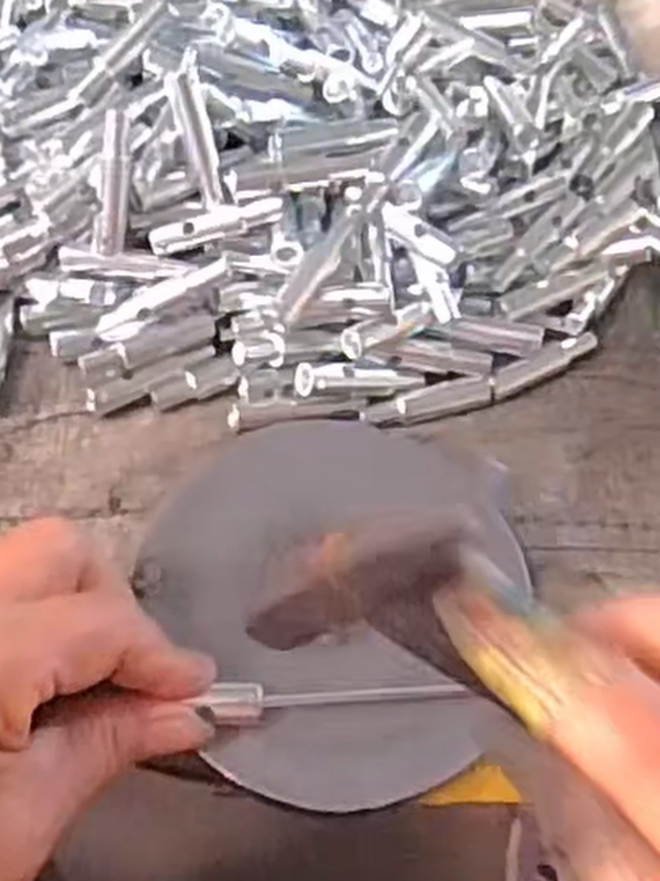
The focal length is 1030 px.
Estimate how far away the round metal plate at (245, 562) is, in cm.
33.3
